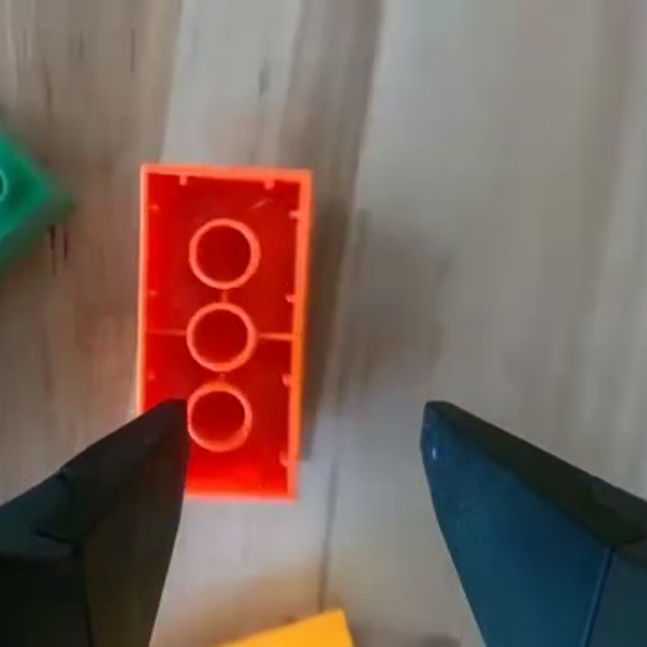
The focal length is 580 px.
Q1. open gripper how much for the red-orange block at (225,232)? Reply in plain English.
A1. The width across the red-orange block at (225,232) works out to 3.2 cm.

Q2. How far away from the viewer does the red-orange block at (225,232) sit? Reply in plain English.
A2. The estimated depth of the red-orange block at (225,232) from the camera is 11.2 cm.

Q3. Please estimate the real-world length of the red-orange block at (225,232), taking its longest visible dimension. Reply in plain English.
A3. At full length, the red-orange block at (225,232) measures close to 6.3 cm.

